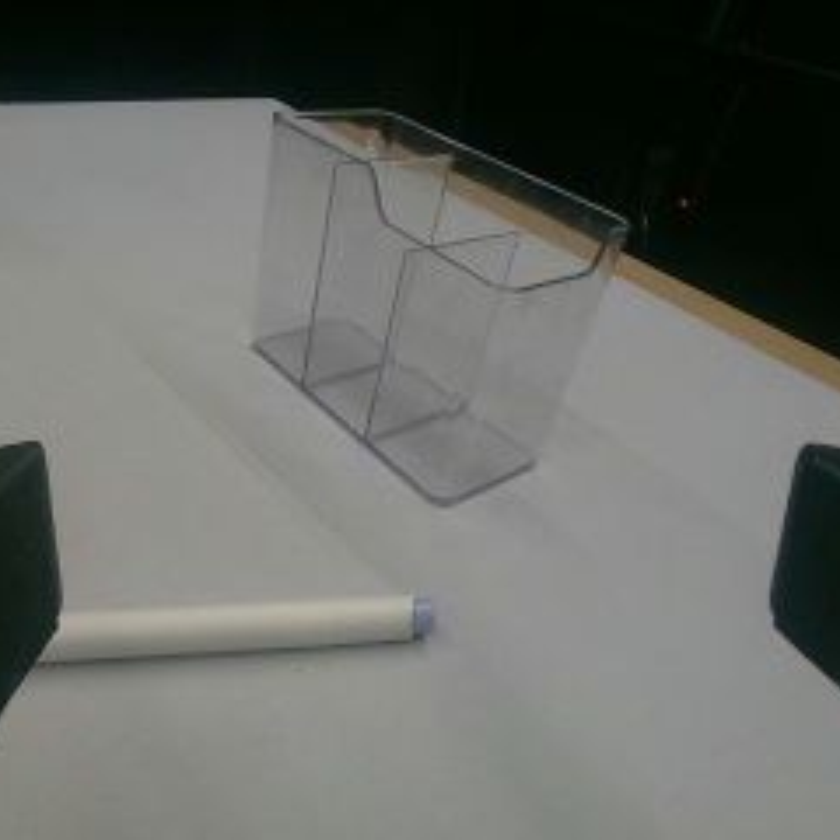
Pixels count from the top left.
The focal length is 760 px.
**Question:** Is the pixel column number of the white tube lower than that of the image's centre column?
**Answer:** Yes

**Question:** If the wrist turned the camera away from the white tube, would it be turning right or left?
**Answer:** Right

